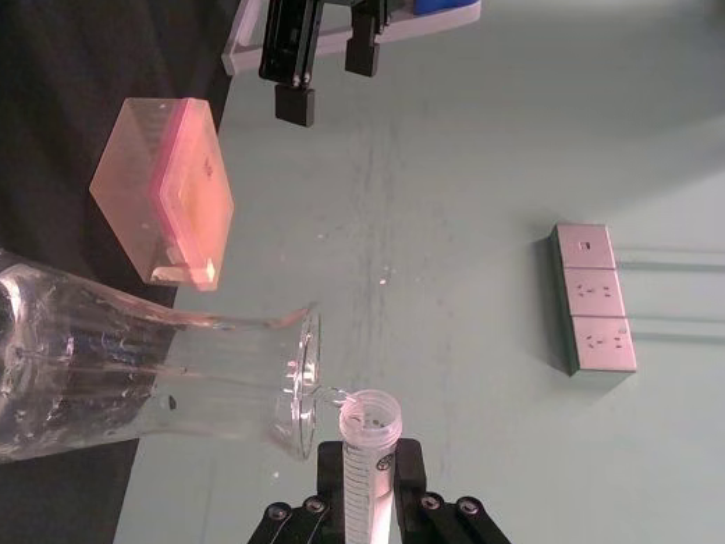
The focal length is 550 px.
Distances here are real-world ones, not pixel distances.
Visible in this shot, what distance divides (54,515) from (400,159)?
805 millimetres

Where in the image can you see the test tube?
(365, 436)

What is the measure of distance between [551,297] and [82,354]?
0.823 metres

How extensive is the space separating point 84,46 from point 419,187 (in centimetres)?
71.5

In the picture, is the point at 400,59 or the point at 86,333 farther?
the point at 400,59

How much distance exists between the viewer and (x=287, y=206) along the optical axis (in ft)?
3.059

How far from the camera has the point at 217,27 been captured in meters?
0.531

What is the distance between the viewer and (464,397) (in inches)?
31.26

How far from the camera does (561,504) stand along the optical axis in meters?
0.729

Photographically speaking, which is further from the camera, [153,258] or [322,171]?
[322,171]

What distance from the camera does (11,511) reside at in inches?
10.55

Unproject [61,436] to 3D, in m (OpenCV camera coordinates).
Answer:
(-0.082, 0.045, 0.147)

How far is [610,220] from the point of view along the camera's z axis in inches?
37.33

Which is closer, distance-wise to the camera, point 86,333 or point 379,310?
point 86,333

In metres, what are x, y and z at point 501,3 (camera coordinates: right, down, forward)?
(0.310, -0.599, 1.217)

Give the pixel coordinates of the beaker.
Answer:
[110, 377]

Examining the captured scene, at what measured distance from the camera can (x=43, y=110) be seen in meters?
0.269

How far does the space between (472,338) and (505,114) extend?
473 millimetres

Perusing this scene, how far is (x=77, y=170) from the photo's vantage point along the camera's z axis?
30.2 centimetres
